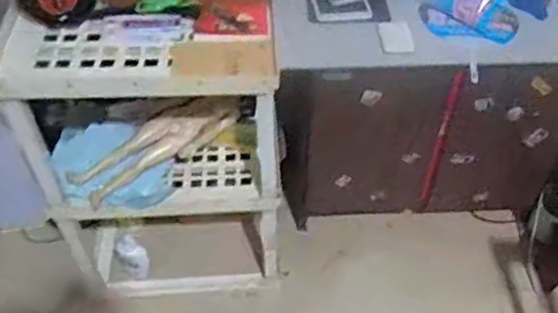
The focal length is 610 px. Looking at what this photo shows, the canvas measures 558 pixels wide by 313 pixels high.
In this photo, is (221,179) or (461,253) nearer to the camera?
(221,179)

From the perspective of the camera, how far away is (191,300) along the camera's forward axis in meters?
1.635

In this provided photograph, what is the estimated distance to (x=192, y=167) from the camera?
146.3cm

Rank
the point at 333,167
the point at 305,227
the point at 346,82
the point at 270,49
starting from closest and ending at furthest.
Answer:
1. the point at 270,49
2. the point at 346,82
3. the point at 333,167
4. the point at 305,227

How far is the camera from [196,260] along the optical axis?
7.244ft

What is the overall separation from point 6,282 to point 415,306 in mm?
1078

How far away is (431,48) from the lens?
1.279 m

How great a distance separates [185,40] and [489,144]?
837 mm

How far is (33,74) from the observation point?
1165mm

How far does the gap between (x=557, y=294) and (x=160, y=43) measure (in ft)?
4.070

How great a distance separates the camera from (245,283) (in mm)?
1653

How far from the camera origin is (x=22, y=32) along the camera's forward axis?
4.010 feet

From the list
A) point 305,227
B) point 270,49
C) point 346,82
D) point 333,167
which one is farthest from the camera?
point 305,227

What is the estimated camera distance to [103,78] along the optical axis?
1.159 metres

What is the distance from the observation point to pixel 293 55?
1.353 m

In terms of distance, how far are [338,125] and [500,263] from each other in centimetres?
67.5

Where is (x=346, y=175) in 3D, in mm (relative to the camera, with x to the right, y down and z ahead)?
(178, 49, 1573)

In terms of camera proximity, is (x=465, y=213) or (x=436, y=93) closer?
(x=436, y=93)

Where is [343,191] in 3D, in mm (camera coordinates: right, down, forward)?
(176, 94, 1633)

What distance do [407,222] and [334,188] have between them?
303 mm

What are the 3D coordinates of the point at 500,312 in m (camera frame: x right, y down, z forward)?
(0.605, 0.428, 1.595)

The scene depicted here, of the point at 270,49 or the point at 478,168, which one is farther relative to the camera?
the point at 478,168

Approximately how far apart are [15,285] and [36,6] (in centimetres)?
78.0
